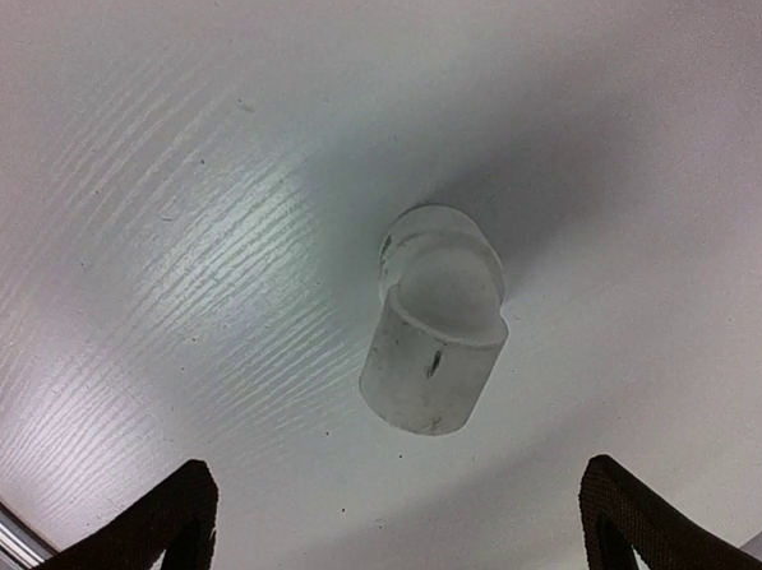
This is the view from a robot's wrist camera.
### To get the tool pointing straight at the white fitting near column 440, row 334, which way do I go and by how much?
I'd say 0.8 centimetres to the right and 2.8 centimetres up.

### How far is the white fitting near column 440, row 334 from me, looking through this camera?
Approximately 10.2 centimetres.

